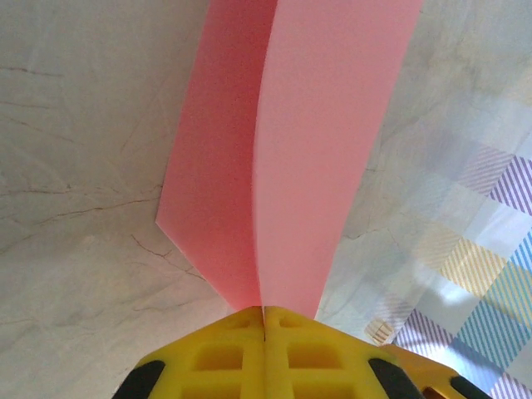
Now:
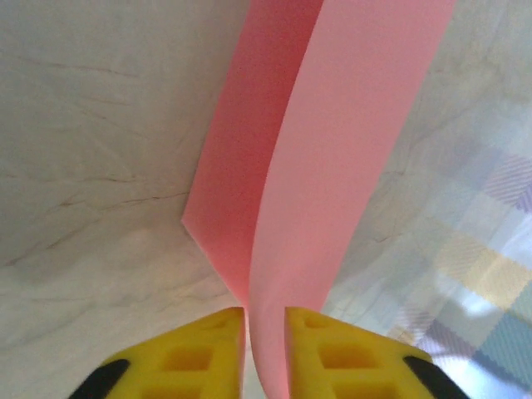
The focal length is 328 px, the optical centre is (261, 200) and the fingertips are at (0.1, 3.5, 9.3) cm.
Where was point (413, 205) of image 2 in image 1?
[387, 201]
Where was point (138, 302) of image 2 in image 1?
[87, 320]
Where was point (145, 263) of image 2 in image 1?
[93, 277]
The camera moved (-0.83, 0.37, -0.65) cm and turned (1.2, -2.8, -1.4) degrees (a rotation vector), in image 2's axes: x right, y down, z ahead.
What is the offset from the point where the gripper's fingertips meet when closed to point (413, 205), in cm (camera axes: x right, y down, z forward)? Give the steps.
Match in image 1: (387, 201)
Lens distortion: small
Corrected for the turn = (387, 201) rotated by (-1.2, 2.8, 1.4) degrees = (406, 211)
Disparity in x = 406 − 413 = -7 px, too small to triangulate
Depth by eye ≈ 23.0 cm
Right of the camera = (x − centre x) × depth ÷ focal length = (413 − 261) × 23.0 ÷ 328 = 10.7 cm
Down from the camera = (y − centre y) × depth ÷ focal length = (205 − 200) × 23.0 ÷ 328 = 0.4 cm
From the fingertips = (right, down, depth) − fingertips = (10.7, 0.4, 23.0) − (0.1, 3.5, 9.3) = (10.6, -3.1, 13.7) cm
Between the fingers? no
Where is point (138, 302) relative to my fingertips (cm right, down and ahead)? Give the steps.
Match in image 1: (87, 320)
Lens distortion: small
Corrected for the turn = (87, 320) rotated by (-1.2, 2.8, 1.4) degrees = (103, 321)
Disparity in x = 103 − 138 = -35 px
Pixels from centre = 103 − 261 = -158 px
Depth = (focal length × move right − pixels from centre × move ahead) ÷ disparity = (328 × (-0.83) − (-158) × (-0.65)) ÷ (-35) = (-272.24 − 102.7) ÷ (-35) = -374.94 ÷ (-35) = 10.7 cm
Right of the camera = (x − centre x) × depth ÷ focal length = (138 − 261) × 10.7 ÷ 328 = -4.0 cm
Down from the camera = (y − centre y) × depth ÷ focal length = (302 − 200) × 10.7 ÷ 328 = 3.3 cm
From the fingertips = (right, down, depth) − fingertips = (-4.0, 3.3, 10.7) − (0.1, 3.5, 9.3) = (-4.1, -0.2, 1.4) cm
Between the fingers? maybe
